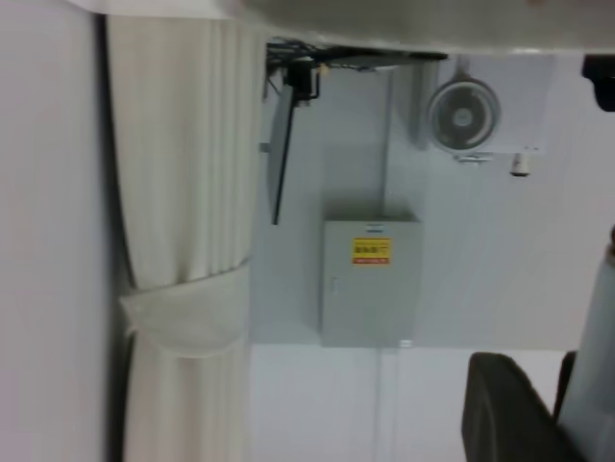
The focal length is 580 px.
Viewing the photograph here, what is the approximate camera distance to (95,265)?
705 mm

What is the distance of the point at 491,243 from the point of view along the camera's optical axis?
366.1 cm

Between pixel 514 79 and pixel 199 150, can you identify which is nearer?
pixel 199 150

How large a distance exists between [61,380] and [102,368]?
0.123 meters

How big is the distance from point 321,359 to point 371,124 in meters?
1.574

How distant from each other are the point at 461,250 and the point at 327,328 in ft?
3.260

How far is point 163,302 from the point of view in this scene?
0.765m

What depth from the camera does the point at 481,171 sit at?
3579 mm

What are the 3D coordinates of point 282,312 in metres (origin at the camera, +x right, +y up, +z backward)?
(-0.135, -0.503, -3.851)

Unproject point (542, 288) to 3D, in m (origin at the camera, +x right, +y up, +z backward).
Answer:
(1.508, -0.328, -3.703)

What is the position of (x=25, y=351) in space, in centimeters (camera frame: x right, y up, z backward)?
(-25.6, -10.7, -54.5)

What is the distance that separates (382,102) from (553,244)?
137.0cm

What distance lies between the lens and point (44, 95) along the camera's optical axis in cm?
55.7

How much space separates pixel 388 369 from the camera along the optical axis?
3897 millimetres

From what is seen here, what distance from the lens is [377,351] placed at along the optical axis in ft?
12.722

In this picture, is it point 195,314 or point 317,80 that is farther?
point 317,80

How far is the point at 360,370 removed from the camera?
391.3 centimetres

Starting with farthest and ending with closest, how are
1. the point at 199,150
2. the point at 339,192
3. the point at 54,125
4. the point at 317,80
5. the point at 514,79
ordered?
the point at 339,192, the point at 514,79, the point at 317,80, the point at 199,150, the point at 54,125

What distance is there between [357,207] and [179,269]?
2957 mm

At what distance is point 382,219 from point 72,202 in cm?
312.9

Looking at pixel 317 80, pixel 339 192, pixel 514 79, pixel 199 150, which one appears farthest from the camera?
pixel 339 192

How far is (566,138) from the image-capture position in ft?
11.478

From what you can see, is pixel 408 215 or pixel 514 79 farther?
pixel 408 215
